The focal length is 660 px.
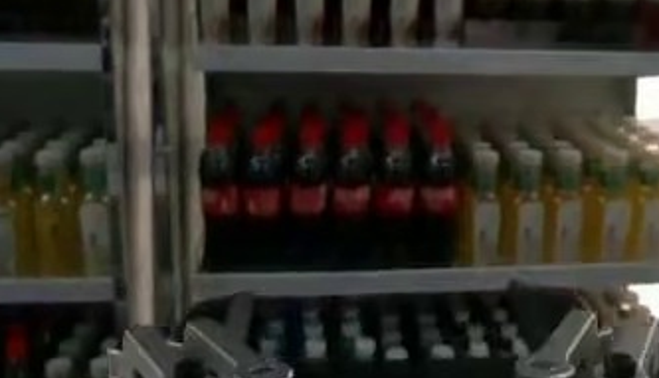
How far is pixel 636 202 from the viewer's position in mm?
1072

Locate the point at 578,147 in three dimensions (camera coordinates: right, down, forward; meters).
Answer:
(0.444, -0.074, 1.138)

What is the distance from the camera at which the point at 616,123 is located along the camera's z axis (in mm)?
1288

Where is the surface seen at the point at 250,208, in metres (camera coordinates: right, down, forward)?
(-0.124, 0.031, 1.055)

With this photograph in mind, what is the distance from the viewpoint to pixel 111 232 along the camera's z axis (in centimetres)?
95.3

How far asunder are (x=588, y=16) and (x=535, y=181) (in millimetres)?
287

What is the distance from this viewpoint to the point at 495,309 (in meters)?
1.265

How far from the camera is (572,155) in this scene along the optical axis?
106.2cm

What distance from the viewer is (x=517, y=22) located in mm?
1052

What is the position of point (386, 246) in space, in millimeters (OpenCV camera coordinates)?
(97, 94, 1091)

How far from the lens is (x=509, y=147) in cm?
111.1

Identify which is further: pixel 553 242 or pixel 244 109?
pixel 244 109

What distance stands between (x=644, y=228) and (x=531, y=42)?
36.9 cm

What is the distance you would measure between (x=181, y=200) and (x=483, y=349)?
55.6 cm

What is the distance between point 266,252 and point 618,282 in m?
0.591

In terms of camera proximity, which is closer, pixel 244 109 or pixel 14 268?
pixel 14 268

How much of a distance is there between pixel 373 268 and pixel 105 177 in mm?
448

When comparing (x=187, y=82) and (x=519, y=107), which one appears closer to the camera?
(x=187, y=82)

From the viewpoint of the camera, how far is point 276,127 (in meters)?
1.075

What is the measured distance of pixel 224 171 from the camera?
104.4 centimetres

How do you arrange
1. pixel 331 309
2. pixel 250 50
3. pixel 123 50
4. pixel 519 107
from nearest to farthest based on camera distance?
pixel 123 50 < pixel 250 50 < pixel 331 309 < pixel 519 107

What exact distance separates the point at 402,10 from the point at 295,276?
45.6 cm

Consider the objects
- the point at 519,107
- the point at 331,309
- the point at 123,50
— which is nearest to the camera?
the point at 123,50
